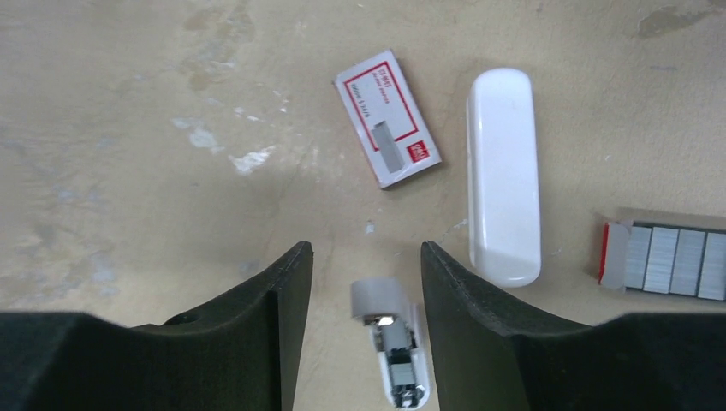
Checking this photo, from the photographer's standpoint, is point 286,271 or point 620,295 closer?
point 286,271

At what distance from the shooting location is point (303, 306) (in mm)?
127

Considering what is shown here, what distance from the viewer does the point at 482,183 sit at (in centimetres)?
17.3

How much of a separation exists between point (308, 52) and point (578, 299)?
214mm

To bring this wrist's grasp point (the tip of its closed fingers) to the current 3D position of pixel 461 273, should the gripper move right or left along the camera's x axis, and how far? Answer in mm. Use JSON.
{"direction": "right", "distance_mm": 28}

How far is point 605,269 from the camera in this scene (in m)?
0.193

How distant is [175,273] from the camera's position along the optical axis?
24.8 centimetres

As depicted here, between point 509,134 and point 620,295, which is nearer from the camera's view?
point 509,134

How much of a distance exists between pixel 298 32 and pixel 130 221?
6.63 inches

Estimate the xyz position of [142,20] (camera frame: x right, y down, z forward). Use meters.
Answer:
(-0.149, -0.125, 0.241)

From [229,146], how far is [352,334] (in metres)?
0.142

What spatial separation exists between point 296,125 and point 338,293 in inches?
4.21

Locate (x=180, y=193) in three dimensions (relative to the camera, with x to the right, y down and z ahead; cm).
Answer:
(-12.5, -1.2, 24.4)

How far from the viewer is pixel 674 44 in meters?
0.195

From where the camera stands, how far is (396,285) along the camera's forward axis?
0.162 meters

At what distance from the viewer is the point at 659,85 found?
0.648 feet

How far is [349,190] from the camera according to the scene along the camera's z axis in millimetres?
226

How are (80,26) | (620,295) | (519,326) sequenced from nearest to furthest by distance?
(519,326) → (620,295) → (80,26)

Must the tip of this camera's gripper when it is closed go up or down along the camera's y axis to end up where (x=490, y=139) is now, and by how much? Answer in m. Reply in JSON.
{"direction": "up", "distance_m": 0.049}

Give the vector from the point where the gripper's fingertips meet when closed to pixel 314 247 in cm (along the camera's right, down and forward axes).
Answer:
(-3.3, 0.7, 8.2)

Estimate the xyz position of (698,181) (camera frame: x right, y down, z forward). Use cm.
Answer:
(17.6, -1.7, 19.7)

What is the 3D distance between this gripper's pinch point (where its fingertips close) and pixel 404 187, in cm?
8.0

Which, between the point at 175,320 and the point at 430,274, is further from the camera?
the point at 430,274

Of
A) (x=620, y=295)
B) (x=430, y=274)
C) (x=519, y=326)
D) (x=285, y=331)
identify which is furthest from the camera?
(x=620, y=295)

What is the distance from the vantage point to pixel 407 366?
0.211 metres

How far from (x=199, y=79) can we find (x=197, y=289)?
0.451ft

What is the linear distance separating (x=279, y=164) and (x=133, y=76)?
11.8 centimetres
